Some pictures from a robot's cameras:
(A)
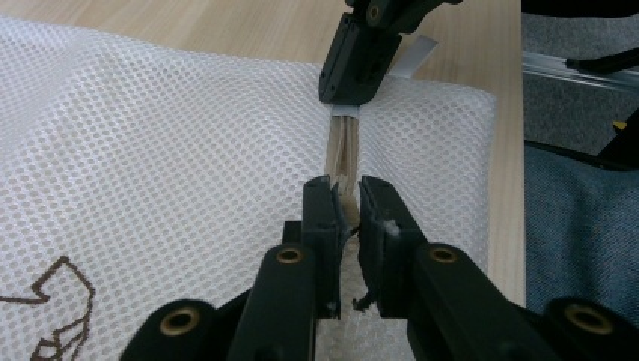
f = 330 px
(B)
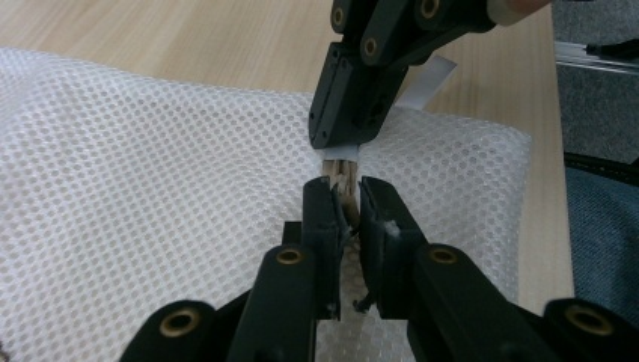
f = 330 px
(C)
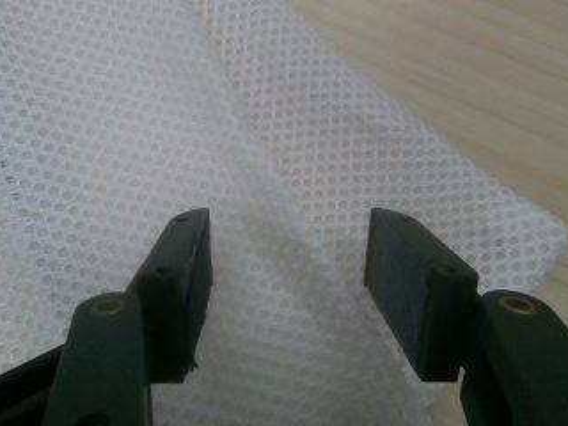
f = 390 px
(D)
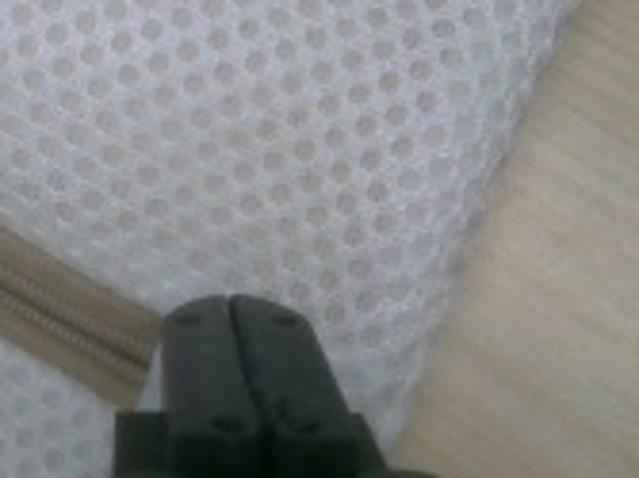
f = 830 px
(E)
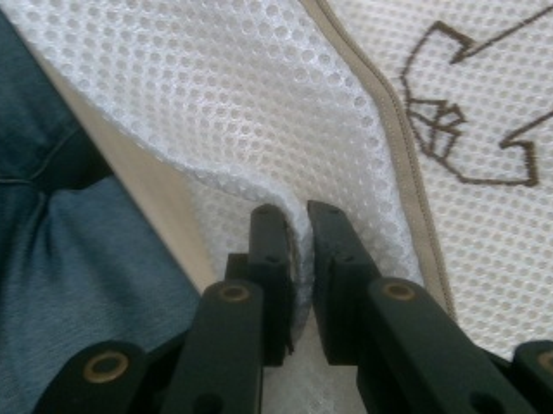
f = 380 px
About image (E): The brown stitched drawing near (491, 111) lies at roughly 13.0 centimetres from the camera.
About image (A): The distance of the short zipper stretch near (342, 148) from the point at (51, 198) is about 12.8 centimetres.
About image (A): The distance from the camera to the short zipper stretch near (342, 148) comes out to 15.1 centimetres.
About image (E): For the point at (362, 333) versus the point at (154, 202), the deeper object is the point at (154, 202).
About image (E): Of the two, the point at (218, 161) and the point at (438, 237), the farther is the point at (438, 237).
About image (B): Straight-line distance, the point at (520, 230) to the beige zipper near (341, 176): 6.8 centimetres.
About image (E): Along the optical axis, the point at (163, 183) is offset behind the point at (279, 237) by 5.2 centimetres.
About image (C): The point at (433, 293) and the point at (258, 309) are 6.6 centimetres apart.
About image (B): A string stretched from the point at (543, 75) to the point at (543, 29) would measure 3.1 centimetres.
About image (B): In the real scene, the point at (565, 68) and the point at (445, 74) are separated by 100.1 centimetres, point to point.
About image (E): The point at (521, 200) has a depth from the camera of 12.9 centimetres.
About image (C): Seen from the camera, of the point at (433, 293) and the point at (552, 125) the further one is the point at (552, 125).
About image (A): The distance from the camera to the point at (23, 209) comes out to 13.6 centimetres.
